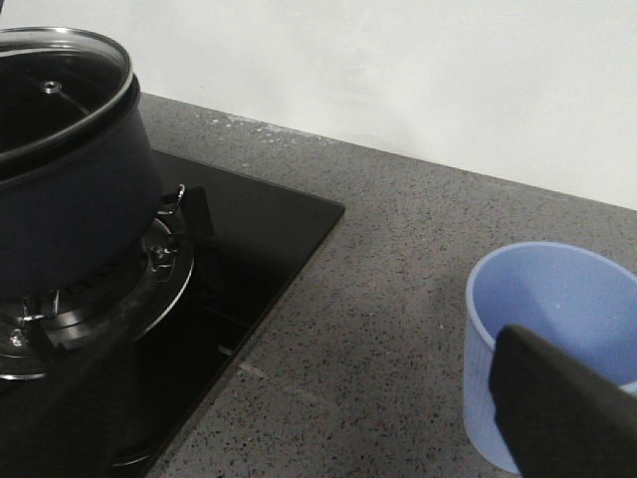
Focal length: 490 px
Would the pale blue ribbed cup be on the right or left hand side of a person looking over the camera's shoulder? right
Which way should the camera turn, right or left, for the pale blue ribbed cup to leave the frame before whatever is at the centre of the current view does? left
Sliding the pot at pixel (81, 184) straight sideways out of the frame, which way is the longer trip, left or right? right
